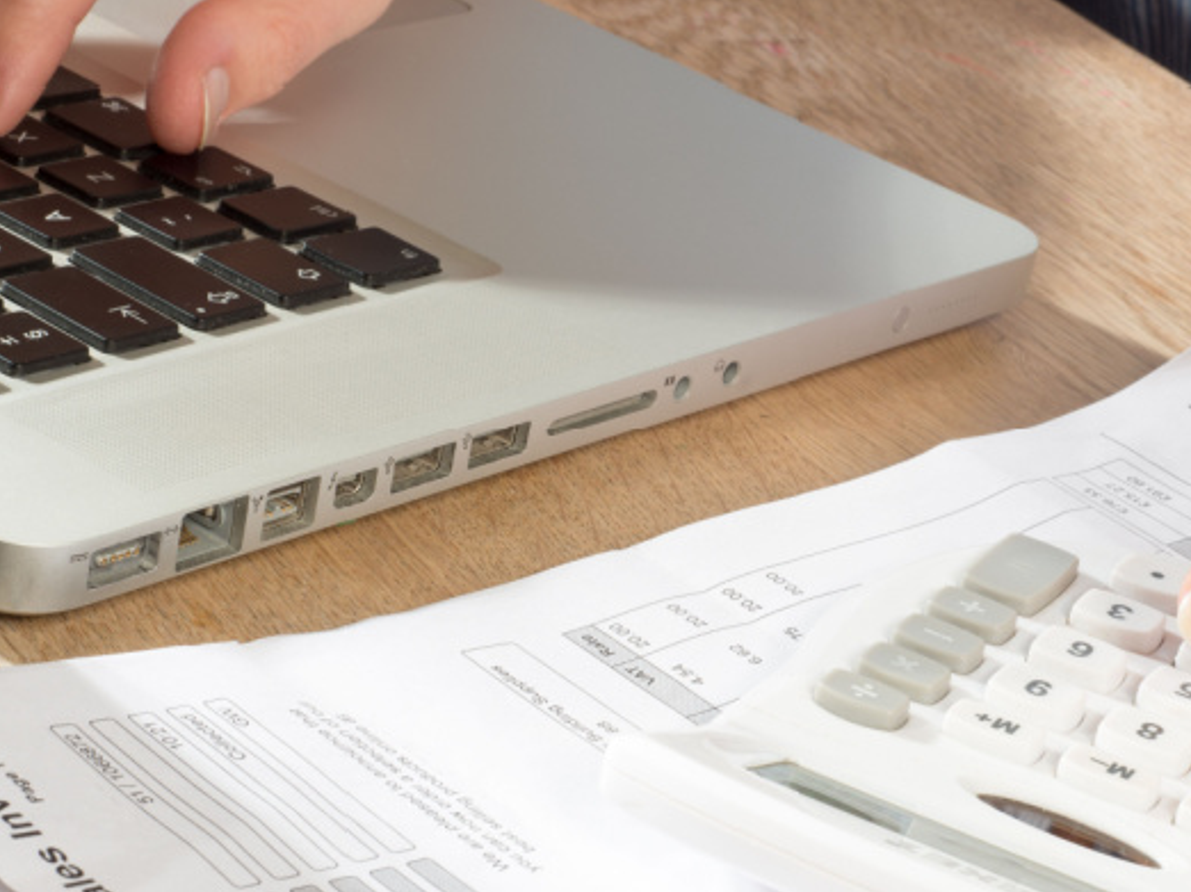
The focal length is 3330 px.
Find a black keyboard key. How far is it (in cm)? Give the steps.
Location: (169, 286)
Edges: (80, 249), (265, 315)
Apparent size = √((265 - 80)² + (315 - 249)²) = 196 px
Actual size ≈ 3.1 cm
Depth = focal length × actual size / apparent size = 3330 × 3.1 / 196 = 52.7 cm
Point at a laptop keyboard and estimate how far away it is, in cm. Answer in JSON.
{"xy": [69, 226], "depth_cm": 53.8}
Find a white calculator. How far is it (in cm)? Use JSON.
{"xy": [1110, 808], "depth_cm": 45.2}
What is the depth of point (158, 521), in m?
0.48
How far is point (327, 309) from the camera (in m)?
0.53
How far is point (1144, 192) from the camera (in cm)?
68.6
